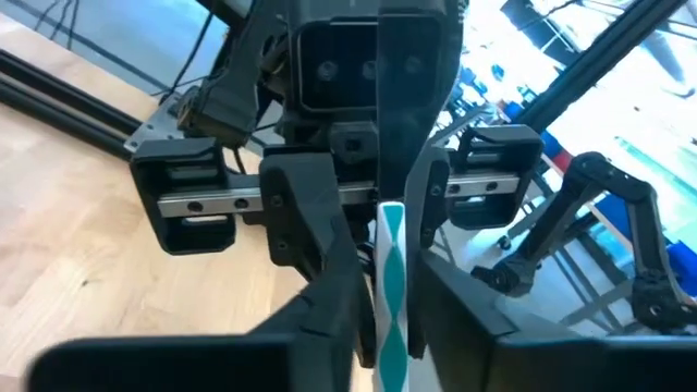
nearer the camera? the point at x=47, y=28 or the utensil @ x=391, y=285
I'd say the utensil @ x=391, y=285.
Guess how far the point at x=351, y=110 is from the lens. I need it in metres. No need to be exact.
0.17 metres, roughly.
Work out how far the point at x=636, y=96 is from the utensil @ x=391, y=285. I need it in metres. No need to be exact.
The distance is about 4.73 metres.
